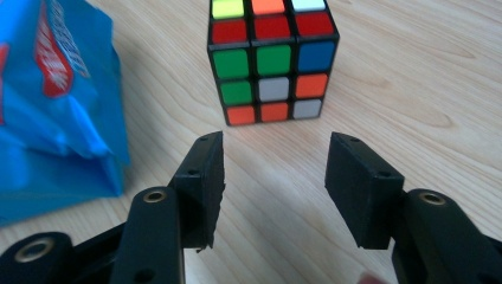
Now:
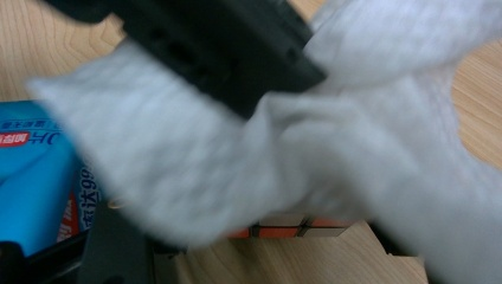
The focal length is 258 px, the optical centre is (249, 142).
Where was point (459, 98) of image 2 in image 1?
out of view
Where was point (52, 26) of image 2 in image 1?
out of view
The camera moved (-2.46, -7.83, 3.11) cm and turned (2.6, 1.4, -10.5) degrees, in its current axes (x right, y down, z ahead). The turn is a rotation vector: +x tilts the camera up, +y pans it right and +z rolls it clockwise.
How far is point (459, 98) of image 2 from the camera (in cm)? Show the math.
Same point in image 1: out of view, so can't triangulate
Estimated depth ≈ 20.9 cm
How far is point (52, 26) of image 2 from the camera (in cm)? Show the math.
Same point in image 1: out of view, so can't triangulate
Estimated depth ≈ 23.1 cm
